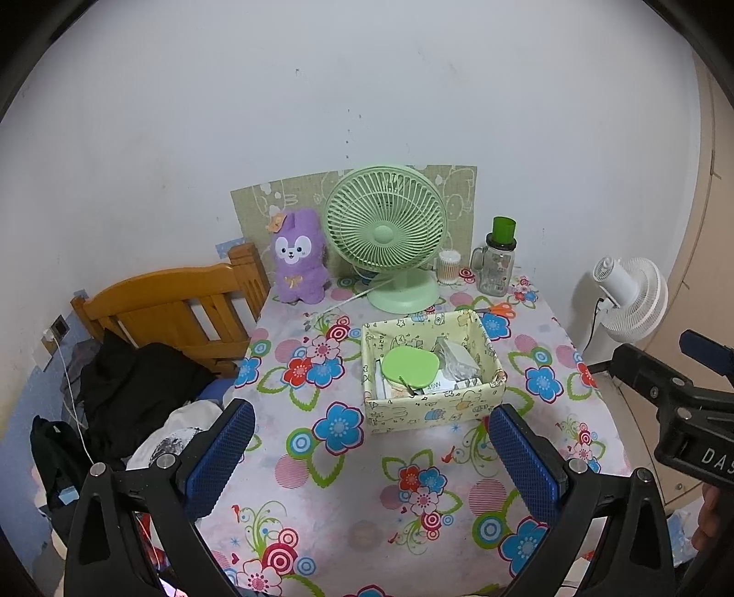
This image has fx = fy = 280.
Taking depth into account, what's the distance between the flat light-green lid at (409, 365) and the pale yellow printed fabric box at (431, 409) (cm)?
Around 9.9 cm.
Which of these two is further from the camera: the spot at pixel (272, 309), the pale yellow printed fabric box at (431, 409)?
The spot at pixel (272, 309), I'd say.
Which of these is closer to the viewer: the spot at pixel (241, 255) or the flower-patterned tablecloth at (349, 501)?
The flower-patterned tablecloth at (349, 501).
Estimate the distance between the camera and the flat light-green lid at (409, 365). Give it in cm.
About 45.6 cm.
